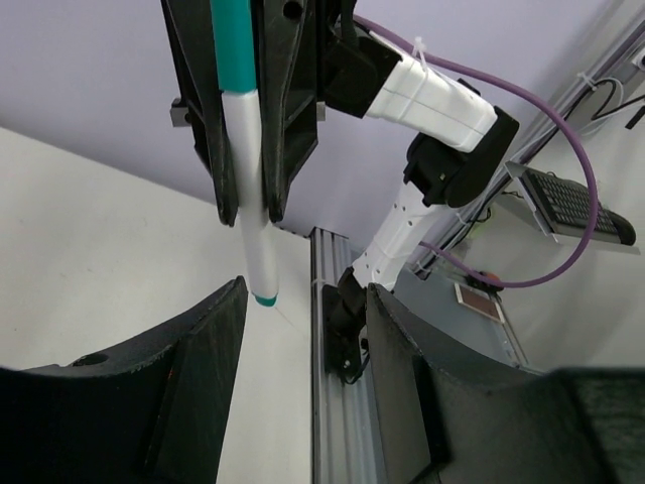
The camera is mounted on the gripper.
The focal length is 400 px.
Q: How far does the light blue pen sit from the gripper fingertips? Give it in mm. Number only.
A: 94
